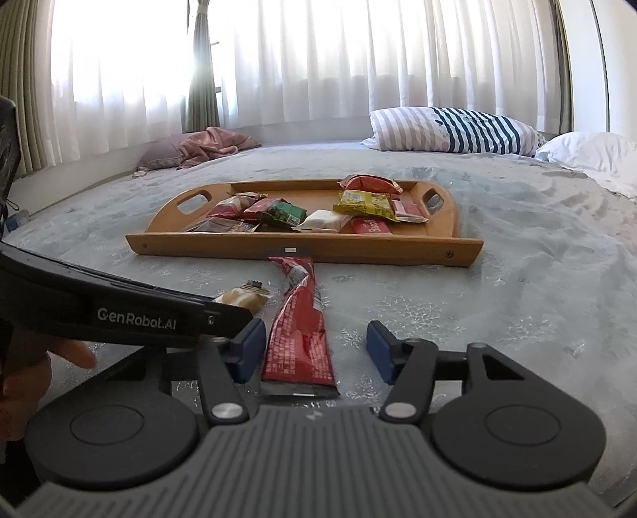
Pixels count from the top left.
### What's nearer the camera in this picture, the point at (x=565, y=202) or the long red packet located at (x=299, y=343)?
long red packet located at (x=299, y=343)

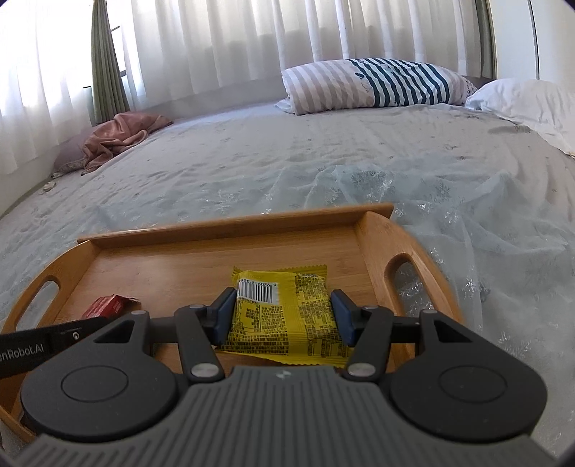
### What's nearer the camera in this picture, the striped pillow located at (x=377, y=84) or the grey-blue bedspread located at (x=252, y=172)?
grey-blue bedspread

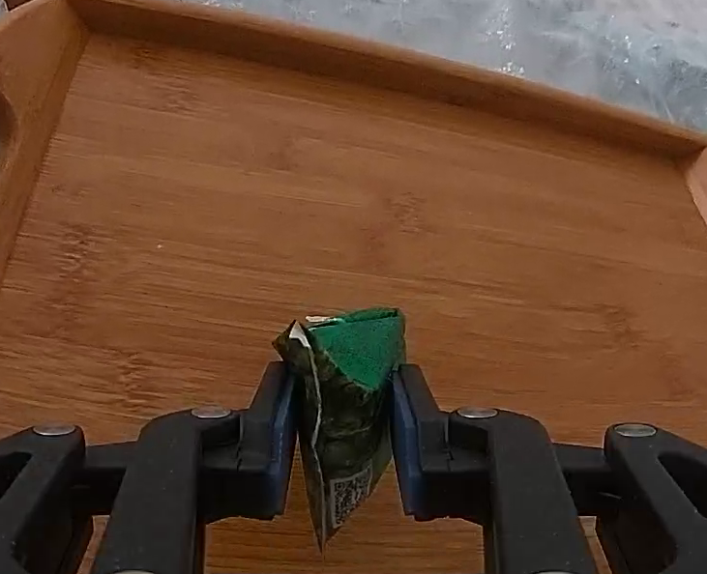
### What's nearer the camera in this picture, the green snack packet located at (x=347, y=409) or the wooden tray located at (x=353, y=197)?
green snack packet

